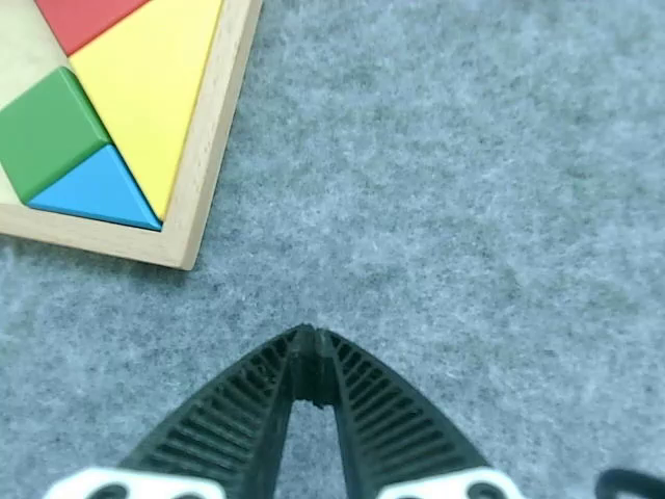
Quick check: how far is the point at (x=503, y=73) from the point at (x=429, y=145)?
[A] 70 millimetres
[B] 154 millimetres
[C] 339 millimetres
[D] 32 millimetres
D

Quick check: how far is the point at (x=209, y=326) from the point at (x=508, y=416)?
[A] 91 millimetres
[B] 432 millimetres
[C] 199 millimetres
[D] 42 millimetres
A

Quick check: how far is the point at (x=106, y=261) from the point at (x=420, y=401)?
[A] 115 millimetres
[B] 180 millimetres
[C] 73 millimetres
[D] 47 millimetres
A

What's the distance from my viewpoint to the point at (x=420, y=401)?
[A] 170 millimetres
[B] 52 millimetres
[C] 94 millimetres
C

